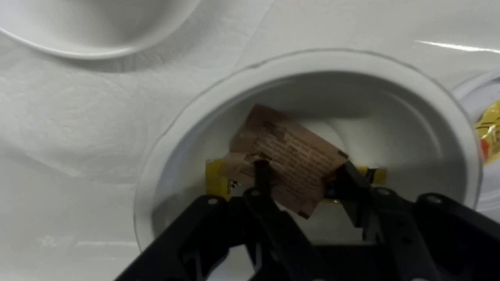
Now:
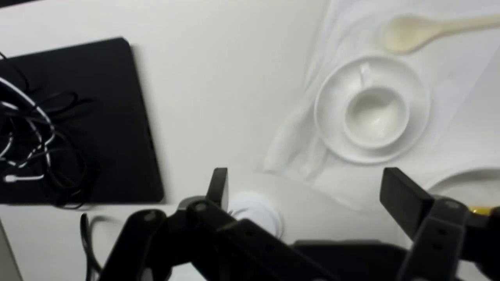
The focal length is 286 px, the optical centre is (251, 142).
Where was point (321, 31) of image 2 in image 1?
out of view
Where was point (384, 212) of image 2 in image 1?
[142, 177]
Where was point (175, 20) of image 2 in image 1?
out of view
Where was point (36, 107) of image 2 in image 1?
out of view
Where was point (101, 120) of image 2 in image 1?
out of view
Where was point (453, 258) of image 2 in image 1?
on the gripper
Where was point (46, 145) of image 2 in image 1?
out of view
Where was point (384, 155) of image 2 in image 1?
[123, 40]
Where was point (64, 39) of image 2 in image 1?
out of view
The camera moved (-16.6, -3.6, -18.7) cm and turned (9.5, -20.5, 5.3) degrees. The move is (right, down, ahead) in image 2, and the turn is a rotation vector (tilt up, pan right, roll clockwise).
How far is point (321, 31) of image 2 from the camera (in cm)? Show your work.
Match in image 1: out of view, so can't triangulate
Estimated depth ≈ 32.4 cm
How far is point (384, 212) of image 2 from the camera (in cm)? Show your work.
Match in image 1: (142, 177)
Lens distortion: small
Corrected for the turn = (142, 177) rotated by (-9.5, 20.5, -5.3) degrees = (253, 228)
Shift in x = 253 − 384 = -131 px
Pixels from centre = 253 − 251 = 2 px
Depth = (focal length × move right − pixels from centre × move ahead) ÷ shift = (286 × (-16.6) − 2 × (-18.7)) ÷ (-131) = (-4747.6 − (-37.4)) ÷ (-131) = -4710.2 ÷ (-131) = 36.0 cm
